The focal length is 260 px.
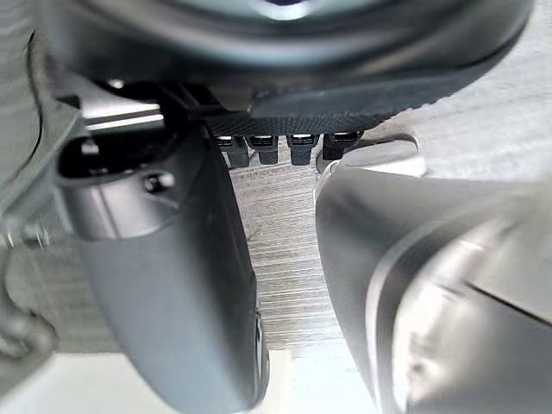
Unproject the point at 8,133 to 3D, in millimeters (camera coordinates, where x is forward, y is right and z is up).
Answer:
(646, -695, 200)

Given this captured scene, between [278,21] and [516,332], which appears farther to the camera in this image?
[516,332]

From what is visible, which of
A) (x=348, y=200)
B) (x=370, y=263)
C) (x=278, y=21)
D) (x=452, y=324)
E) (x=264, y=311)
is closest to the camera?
(x=278, y=21)

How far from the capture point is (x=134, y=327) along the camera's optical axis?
54mm

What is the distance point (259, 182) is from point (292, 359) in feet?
1.67

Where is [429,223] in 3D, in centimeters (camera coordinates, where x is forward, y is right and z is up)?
(8.5, 4.8, -0.4)

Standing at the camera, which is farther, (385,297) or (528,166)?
(528,166)

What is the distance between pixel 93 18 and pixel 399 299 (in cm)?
9.3

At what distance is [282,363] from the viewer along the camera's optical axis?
2.230 ft

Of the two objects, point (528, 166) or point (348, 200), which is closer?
point (348, 200)

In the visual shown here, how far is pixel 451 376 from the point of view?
8.1cm

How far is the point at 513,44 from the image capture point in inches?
2.15

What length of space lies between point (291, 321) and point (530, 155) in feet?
2.18

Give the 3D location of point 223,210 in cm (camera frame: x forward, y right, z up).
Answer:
(6.3, -1.4, 0.0)

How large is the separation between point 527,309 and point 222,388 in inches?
3.35

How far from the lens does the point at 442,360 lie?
3.35 inches

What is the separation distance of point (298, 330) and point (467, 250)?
2.347 ft

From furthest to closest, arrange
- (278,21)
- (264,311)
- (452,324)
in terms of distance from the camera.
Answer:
(264,311), (452,324), (278,21)

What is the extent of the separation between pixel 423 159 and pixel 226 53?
578 millimetres

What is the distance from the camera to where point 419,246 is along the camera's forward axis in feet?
0.26

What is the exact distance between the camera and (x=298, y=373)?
2.452 ft

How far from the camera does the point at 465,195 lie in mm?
93

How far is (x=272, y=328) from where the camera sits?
2.367 feet
